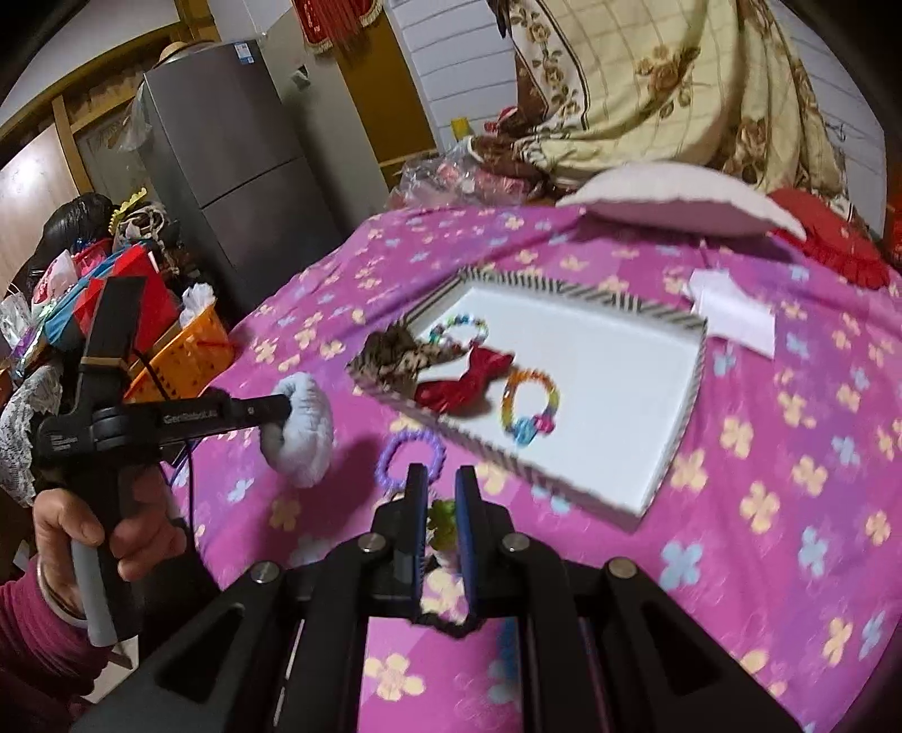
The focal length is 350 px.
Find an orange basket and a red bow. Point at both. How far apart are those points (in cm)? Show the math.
Orange basket: at (198, 354), depth ≈ 52.1 cm
Red bow: at (443, 395), depth ≈ 32.0 cm
Difference in the image plane ≈ 44.3 cm
Depth difference = 52.1 - 32.0 = 20.1 cm
Total distance = sqrt(difference in the image plane^2 + depth difference^2) = sqrt(44.3^2 + 20.1^2) = 48.6 cm
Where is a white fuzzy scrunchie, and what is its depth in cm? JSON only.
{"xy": [296, 449], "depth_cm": 22.0}
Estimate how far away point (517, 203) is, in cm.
79.7
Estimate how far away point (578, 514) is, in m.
0.223
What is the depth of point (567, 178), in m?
0.741
